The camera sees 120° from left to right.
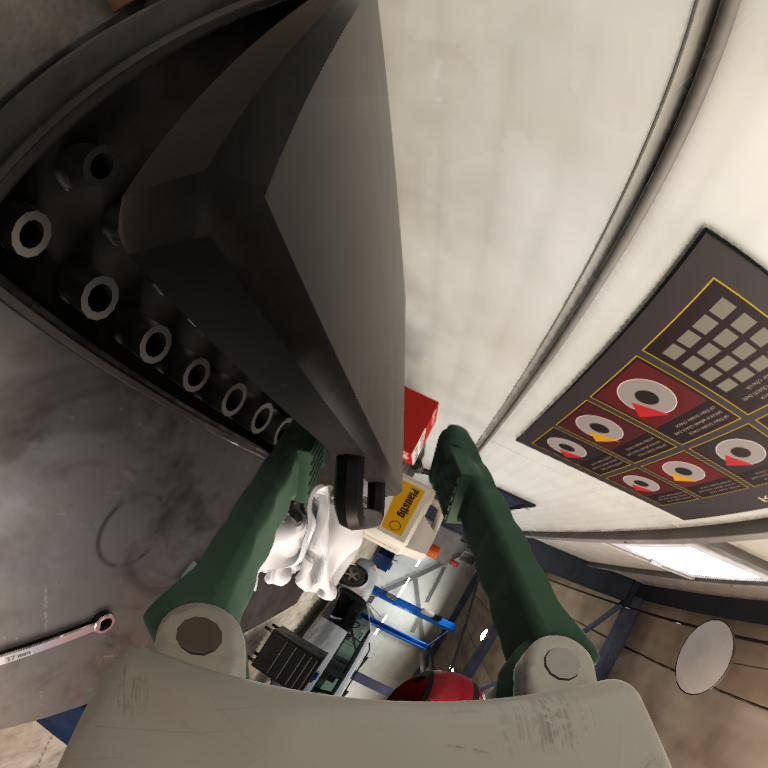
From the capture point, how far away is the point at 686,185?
287mm

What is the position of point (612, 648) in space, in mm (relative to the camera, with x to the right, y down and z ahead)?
(3160, 3658, 3435)

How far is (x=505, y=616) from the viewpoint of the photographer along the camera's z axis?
0.086 m

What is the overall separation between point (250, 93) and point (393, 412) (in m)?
0.203

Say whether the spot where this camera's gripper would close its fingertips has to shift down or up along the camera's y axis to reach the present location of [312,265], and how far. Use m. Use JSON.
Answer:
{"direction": "up", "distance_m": 0.049}

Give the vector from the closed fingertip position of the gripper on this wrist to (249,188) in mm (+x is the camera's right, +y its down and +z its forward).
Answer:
(-14, -51, -140)

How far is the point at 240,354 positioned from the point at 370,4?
179 millimetres

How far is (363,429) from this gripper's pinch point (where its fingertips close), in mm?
57

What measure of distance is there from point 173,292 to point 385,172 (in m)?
0.173

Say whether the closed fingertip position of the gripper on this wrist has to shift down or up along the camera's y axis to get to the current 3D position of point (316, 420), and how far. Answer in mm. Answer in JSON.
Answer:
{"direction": "up", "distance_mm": 20}

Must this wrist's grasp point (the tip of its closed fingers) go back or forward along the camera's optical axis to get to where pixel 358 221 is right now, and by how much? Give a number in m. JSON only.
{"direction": "back", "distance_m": 0.078}

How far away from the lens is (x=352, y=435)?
11.6 centimetres

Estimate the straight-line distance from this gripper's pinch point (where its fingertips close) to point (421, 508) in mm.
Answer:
826

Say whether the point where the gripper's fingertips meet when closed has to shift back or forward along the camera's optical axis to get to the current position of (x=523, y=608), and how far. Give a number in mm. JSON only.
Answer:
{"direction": "back", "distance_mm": 95}

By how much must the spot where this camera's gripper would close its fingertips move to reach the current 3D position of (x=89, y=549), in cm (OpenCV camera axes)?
(-23.2, 10.1, 2.9)

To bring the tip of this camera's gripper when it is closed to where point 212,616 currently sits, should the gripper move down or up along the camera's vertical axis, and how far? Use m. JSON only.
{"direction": "down", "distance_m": 0.017}

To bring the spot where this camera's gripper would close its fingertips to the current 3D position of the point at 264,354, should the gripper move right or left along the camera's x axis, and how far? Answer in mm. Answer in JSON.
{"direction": "left", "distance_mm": 20}

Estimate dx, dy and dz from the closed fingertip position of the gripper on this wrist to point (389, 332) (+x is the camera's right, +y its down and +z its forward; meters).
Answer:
(0.004, -0.058, 0.027)

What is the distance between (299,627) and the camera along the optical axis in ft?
21.001

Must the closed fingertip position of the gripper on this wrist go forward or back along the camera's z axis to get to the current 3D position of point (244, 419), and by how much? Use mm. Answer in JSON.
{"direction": "forward", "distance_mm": 122}
